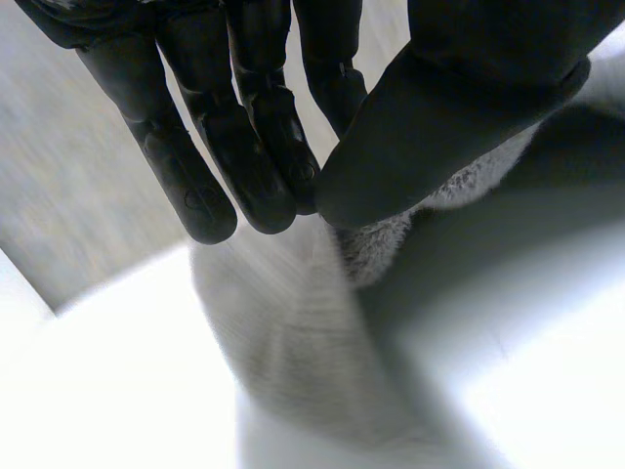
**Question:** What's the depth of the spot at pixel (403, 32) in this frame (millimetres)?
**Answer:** 646 millimetres

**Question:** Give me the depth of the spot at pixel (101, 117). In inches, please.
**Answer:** 22.0 inches

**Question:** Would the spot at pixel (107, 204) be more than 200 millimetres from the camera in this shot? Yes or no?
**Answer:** Yes

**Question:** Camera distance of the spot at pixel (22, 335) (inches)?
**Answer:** 20.6 inches

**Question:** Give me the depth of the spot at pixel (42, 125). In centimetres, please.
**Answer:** 54.3 centimetres

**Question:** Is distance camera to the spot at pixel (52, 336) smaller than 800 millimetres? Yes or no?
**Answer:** Yes

